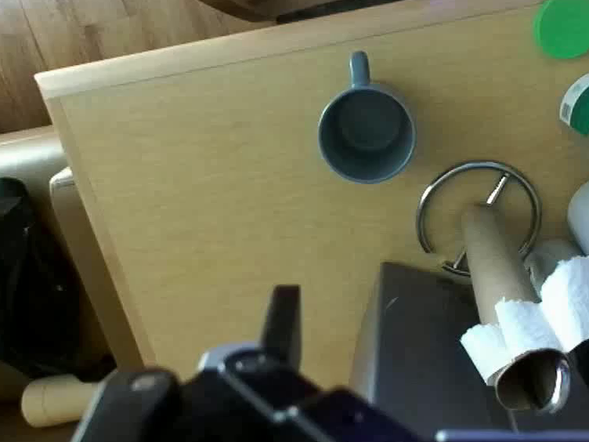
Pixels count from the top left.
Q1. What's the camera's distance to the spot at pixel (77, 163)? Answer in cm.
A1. About 67.6 cm

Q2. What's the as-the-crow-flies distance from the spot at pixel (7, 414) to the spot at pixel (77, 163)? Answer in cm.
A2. About 89.9 cm

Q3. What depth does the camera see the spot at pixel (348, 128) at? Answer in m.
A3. About 0.603 m

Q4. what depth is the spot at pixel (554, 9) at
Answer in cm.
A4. About 53.2 cm

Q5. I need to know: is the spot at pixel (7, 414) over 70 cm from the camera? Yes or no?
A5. Yes

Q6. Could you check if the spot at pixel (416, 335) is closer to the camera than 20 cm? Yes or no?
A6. No

